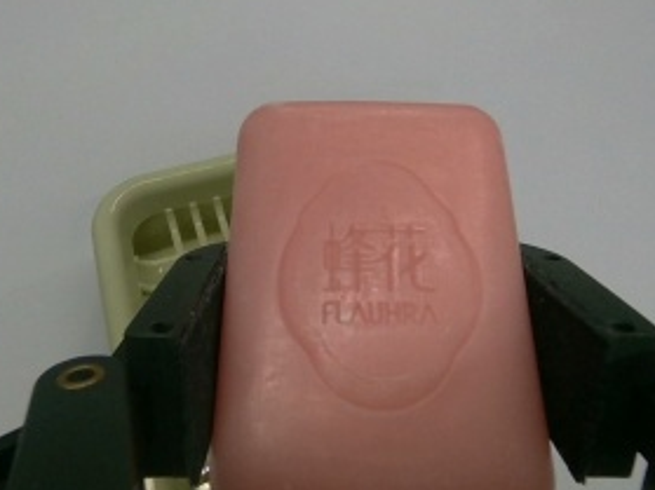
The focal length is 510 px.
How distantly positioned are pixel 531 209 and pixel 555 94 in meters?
0.075

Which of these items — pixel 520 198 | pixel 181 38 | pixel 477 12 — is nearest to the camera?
pixel 520 198

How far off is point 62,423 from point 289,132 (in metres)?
0.058

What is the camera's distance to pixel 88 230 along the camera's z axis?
19.9cm

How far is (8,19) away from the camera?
0.257 meters

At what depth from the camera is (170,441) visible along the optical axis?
0.070 m

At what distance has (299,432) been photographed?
0.239ft

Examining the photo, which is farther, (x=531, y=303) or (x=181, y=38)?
(x=181, y=38)

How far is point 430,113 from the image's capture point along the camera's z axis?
0.094 meters

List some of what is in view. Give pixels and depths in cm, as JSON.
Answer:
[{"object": "pale cream soap dish", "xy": [156, 221], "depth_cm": 18.1}, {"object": "pink soap bar", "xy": [386, 310], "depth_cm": 7.9}]

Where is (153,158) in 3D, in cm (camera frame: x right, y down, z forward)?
(-7.6, -3.8, 22.0)

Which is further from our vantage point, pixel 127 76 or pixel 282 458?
pixel 127 76

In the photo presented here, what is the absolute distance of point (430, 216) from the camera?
8.6cm

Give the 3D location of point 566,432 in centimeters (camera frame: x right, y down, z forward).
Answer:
(3.6, 2.8, 7.7)

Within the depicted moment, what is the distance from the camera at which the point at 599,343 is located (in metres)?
0.070

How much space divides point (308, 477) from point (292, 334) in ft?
0.067

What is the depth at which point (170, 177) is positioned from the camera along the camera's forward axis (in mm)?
177

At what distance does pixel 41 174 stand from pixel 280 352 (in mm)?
181
